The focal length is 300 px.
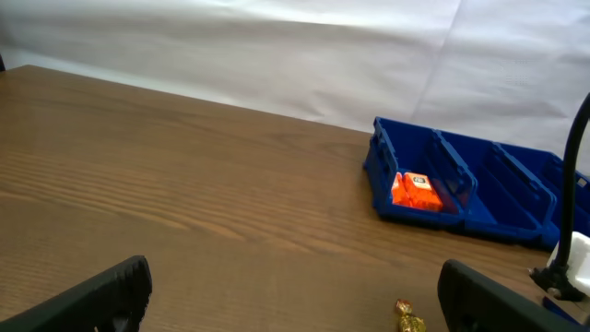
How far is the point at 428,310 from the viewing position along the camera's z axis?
287 millimetres

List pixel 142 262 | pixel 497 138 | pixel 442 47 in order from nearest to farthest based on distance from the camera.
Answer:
pixel 142 262
pixel 442 47
pixel 497 138

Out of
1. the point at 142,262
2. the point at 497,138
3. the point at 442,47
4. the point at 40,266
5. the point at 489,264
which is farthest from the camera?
the point at 497,138

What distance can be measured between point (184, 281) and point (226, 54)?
0.434 meters

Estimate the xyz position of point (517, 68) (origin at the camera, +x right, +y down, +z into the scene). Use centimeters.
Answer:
(40.6, -17.4, 52.4)

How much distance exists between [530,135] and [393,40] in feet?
1.128

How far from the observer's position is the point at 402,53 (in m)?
0.528

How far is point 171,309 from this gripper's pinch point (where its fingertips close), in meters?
0.195

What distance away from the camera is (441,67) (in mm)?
533

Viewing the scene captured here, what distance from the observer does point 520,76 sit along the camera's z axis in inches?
20.86

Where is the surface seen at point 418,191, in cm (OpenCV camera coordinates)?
(17.3, 3.2, 39.5)

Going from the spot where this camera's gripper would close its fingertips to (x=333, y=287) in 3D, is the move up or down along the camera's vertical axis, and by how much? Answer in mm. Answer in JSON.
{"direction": "down", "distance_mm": 82}

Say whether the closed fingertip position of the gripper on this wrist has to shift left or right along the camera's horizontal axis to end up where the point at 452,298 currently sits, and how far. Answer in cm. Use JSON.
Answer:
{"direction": "right", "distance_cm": 4.6}

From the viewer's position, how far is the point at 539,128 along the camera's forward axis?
578 mm

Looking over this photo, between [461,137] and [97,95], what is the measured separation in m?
0.642

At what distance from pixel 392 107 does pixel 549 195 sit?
11.50 inches

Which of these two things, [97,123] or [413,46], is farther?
[413,46]

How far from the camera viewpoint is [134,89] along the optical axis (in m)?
0.600

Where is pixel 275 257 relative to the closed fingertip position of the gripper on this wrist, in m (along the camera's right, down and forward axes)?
(-0.014, 0.059, 0.214)

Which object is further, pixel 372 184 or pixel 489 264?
pixel 372 184

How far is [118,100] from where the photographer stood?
0.552m

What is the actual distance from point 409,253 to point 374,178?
0.390 feet

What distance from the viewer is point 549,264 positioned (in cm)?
20.3

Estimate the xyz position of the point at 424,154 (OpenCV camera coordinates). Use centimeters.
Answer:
(21.7, -2.0, 47.6)

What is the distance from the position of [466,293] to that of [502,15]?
1.906 ft

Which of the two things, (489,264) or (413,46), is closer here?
(489,264)

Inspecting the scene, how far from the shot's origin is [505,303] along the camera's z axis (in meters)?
0.066
